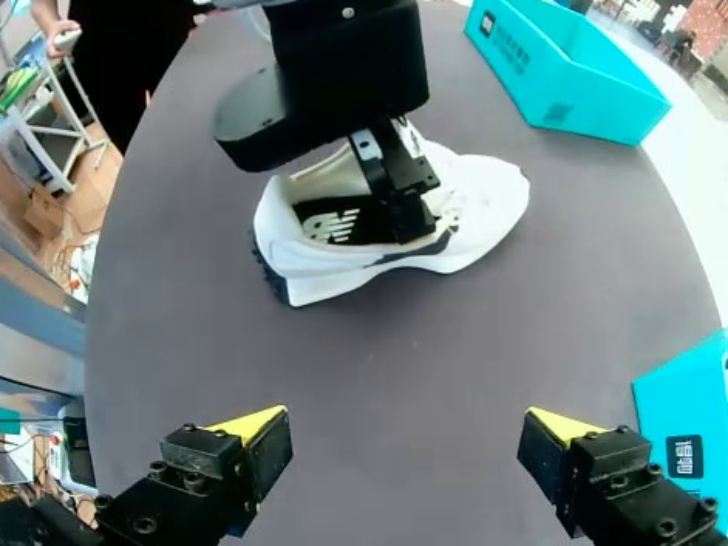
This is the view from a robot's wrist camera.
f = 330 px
Work out how far the shoe at x=481, y=206 is from the camera's viewpoint. No need to be exact.

Around 29 centimeters

For my depth test, please say which of the teal shoebox at x=563, y=70 and the point at x=416, y=231 is the farther object.

The teal shoebox at x=563, y=70

Is the point at x=169, y=175 in excess of 20 centimeters from the lens?

Yes

Need depth of the point at x=275, y=163 from the camera. No need to be exact.

Around 16 centimeters

Of the point at x=359, y=260 and the point at x=577, y=311, which one is farther from the camera?

The point at x=577, y=311

camera-to-point at x=670, y=358 minus camera-to-point at x=333, y=497? No need to be exact.

Around 5 centimeters

